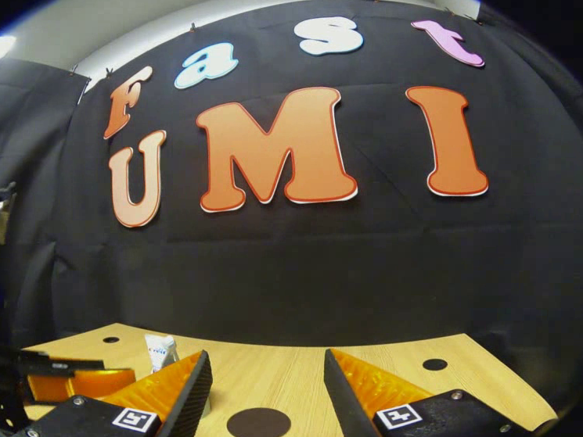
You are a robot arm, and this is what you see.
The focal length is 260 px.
### Depth to the coaster seen at (258, 424), please. [cm]
24.8 cm.

### Less than 40 cm from the camera: is that where the surface at (200, 119) is?
No.

### Tell me the distance between the surface at (434, 324) and the coaster seen at (258, 424). [cm]
44.7 cm.

### From the camera, how far is the surface at (173, 213)? [cm]
61.5 cm.

### farther from camera: the surface at (381, 141) or the surface at (188, 391)?
The surface at (381, 141).

### Is the distance from the camera to the surface at (368, 409) greater than the distance to the surface at (434, 324)?
No.

### How far does the surface at (220, 144) lie from the point of view of this shot? [cm]
56.6 cm.

